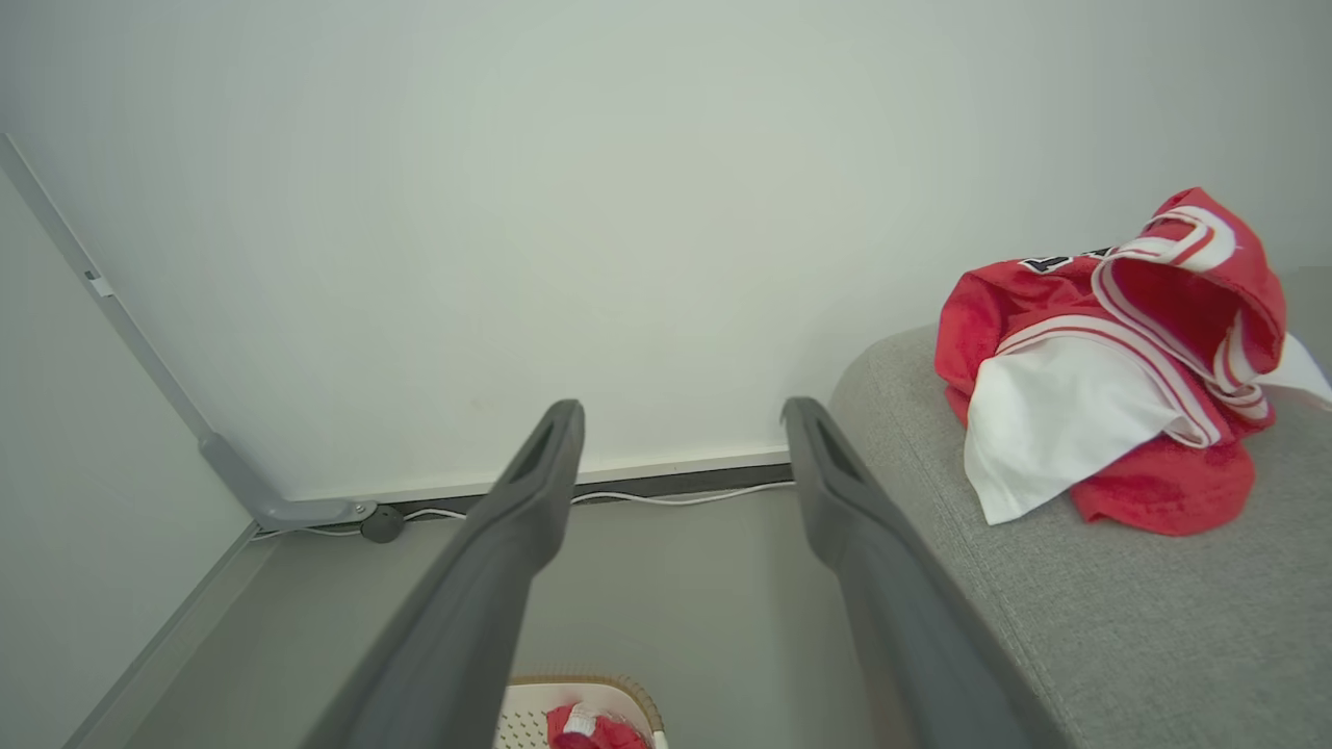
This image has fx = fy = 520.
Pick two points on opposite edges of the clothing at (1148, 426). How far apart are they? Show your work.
Real size ≈ 15.3 cm
Endpoints: (1083, 255), (1188, 532)
Size in the image = sqrt((1188 - 1083)^2 + (532 - 255)^2) = 296 px
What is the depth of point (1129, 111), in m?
0.482
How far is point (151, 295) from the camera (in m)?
0.606
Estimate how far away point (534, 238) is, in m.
0.569
